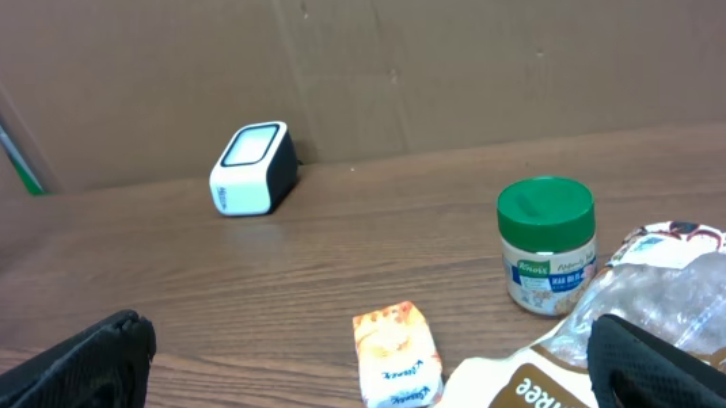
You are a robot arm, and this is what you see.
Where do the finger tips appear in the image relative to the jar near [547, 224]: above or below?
Below

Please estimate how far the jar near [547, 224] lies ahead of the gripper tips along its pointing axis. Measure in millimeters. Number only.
178

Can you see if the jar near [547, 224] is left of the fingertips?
No

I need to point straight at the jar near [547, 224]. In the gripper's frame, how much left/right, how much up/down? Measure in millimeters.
110 right, 78 down

